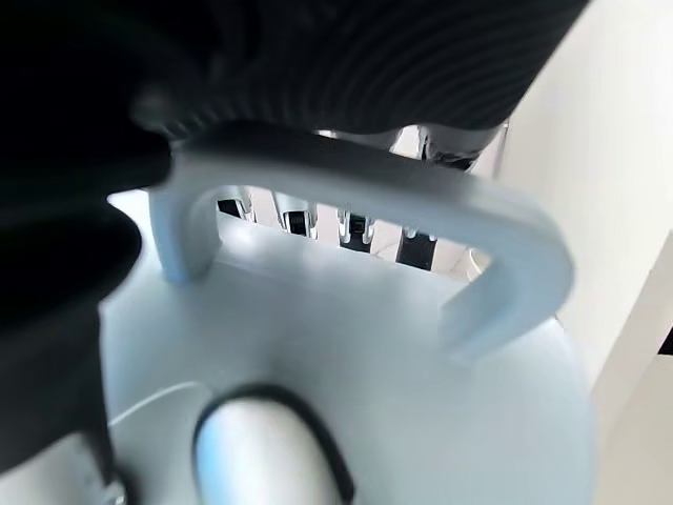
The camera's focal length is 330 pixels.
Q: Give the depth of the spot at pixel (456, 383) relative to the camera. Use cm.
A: 11.1 cm.
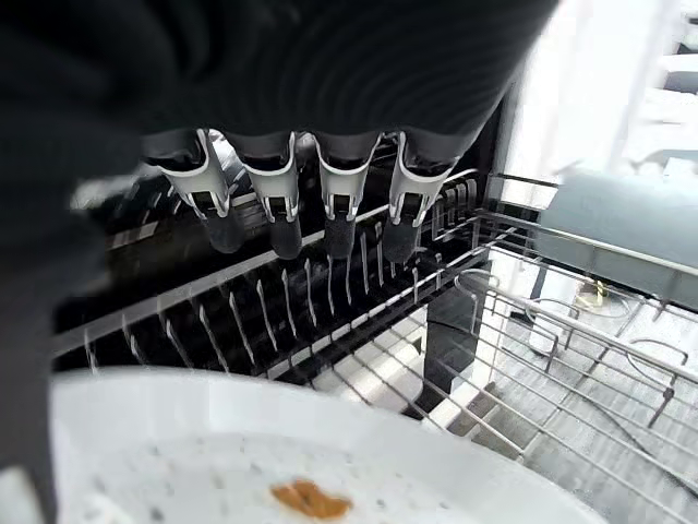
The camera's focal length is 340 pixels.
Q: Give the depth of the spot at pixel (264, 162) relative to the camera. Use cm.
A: 11.1 cm.
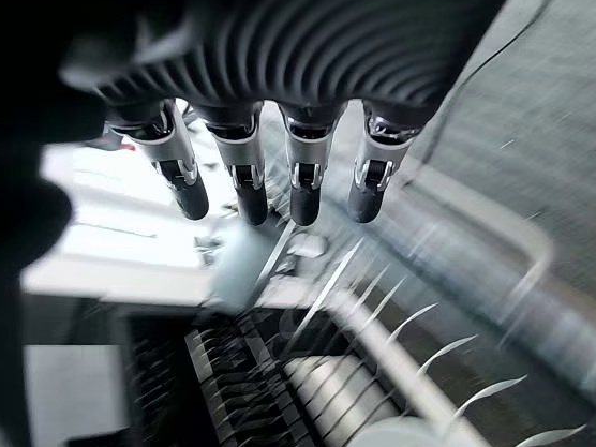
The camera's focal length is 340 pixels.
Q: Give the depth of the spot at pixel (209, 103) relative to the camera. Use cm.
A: 6.5 cm.
